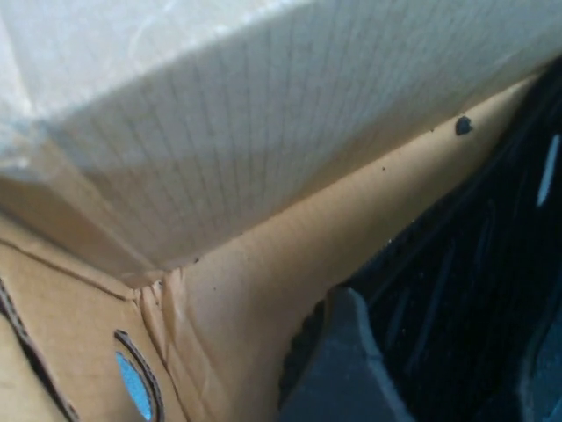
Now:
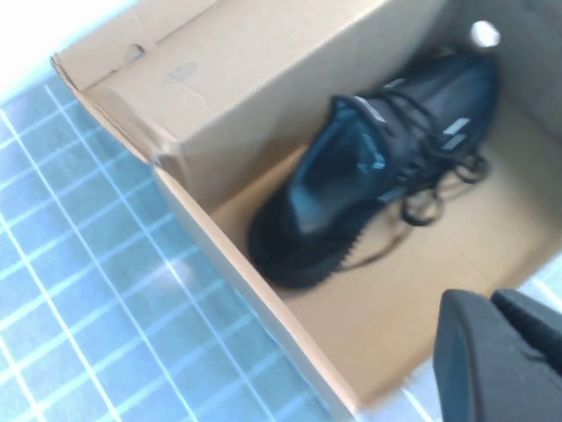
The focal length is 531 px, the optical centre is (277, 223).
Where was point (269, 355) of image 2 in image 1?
out of view
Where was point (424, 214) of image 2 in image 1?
out of view
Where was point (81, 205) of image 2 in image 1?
out of view
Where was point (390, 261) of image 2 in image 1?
out of view
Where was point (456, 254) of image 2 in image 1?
out of view
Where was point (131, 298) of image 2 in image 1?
out of view
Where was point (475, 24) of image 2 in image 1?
out of view
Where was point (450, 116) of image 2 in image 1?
out of view
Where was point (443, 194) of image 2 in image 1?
out of view
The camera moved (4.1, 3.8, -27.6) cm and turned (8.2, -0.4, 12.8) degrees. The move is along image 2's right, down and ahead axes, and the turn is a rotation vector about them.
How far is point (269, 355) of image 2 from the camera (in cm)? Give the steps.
Match in image 1: out of view, so can't triangulate
Depth by eye: about 43.2 cm
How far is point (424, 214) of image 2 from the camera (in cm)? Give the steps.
Match in image 1: out of view, so can't triangulate
Depth by eye: about 47.1 cm
